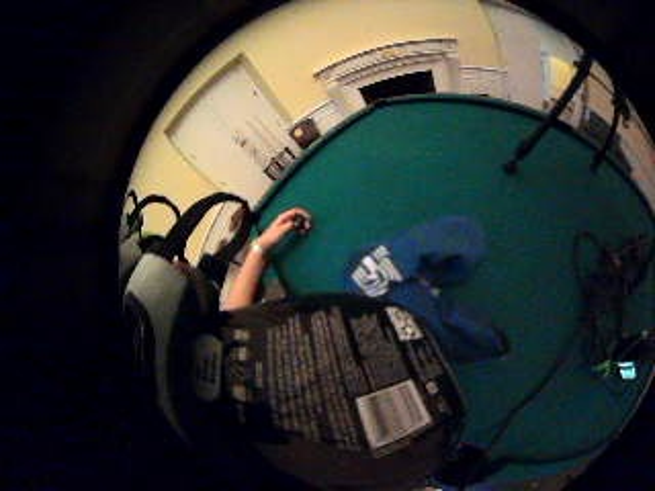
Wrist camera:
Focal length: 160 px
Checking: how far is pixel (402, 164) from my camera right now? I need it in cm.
About 43.3 cm from the camera.
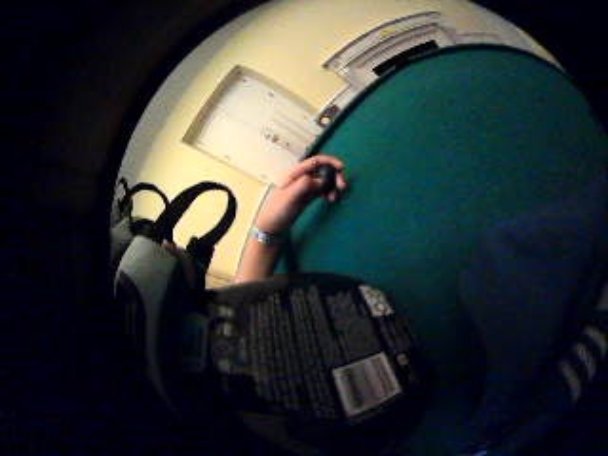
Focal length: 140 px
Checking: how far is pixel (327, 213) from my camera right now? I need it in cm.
About 25.1 cm from the camera.
